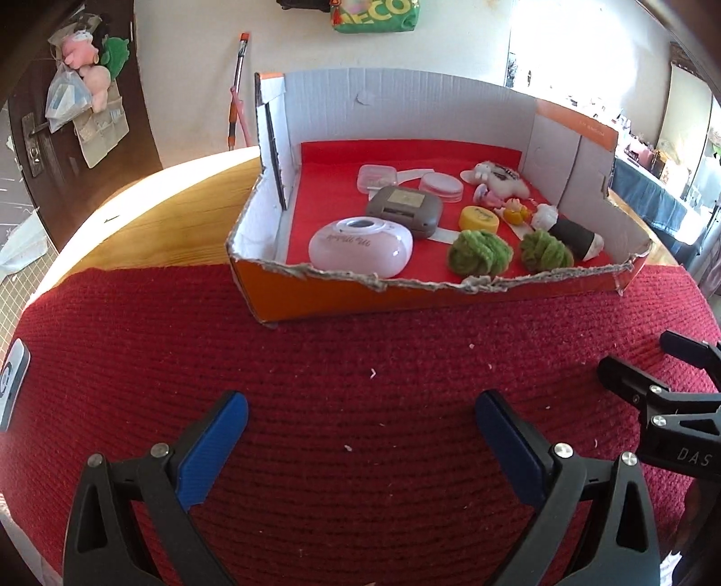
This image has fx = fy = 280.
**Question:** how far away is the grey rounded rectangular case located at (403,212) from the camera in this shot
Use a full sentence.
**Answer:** Measured from the camera, the grey rounded rectangular case located at (403,212) is 158 millimeters away.

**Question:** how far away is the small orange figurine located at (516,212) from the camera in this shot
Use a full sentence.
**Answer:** Measured from the camera, the small orange figurine located at (516,212) is 178 millimeters away.

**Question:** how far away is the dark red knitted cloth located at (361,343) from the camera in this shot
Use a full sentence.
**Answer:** Measured from the camera, the dark red knitted cloth located at (361,343) is 126 millimeters away.

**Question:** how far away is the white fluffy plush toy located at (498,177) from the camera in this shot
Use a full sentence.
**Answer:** Measured from the camera, the white fluffy plush toy located at (498,177) is 218 millimeters away.

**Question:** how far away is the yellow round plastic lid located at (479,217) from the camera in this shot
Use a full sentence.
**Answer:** Measured from the camera, the yellow round plastic lid located at (479,217) is 169 millimeters away.

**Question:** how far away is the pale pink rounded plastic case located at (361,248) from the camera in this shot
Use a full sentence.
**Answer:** Measured from the camera, the pale pink rounded plastic case located at (361,248) is 118 millimeters away.

